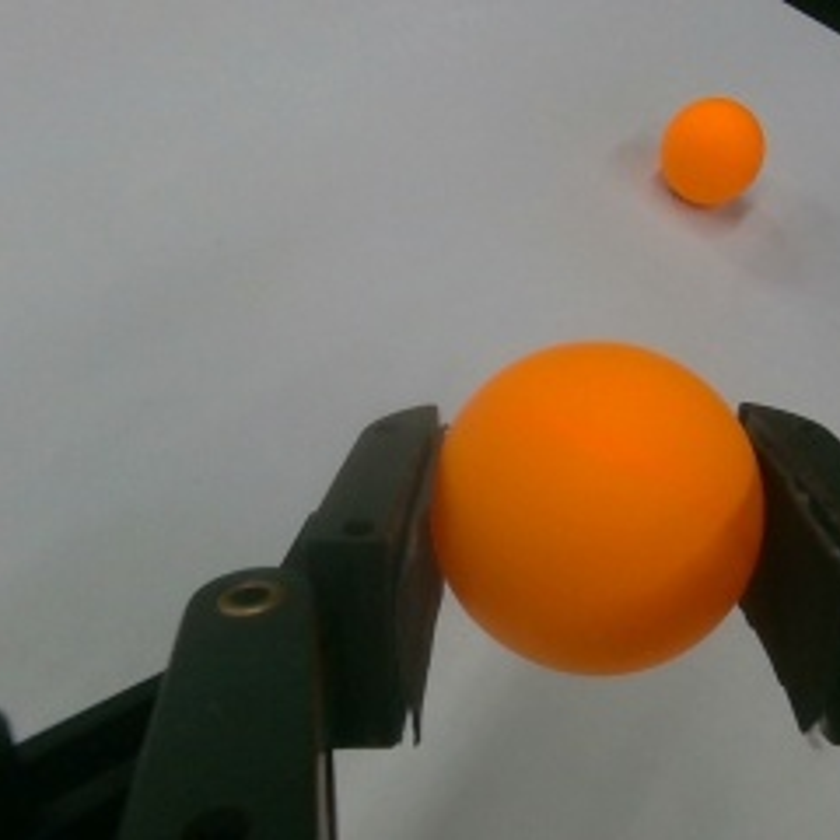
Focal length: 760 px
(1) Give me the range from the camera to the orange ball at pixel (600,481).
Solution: Somewhere near 0.071 m.
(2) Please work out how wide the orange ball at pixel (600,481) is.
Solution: roughly 0.034 m
